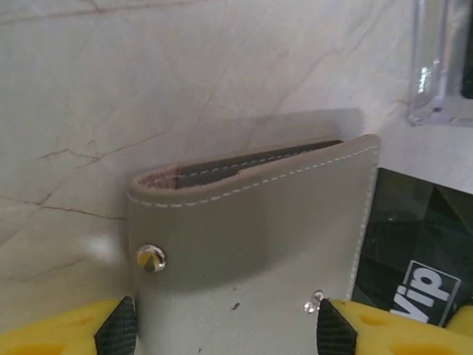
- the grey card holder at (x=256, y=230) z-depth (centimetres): 9.5
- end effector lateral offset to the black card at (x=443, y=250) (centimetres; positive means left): -6.9
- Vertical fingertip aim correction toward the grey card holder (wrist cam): up
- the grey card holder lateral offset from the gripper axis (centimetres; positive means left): -0.7
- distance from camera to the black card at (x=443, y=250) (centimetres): 12.3
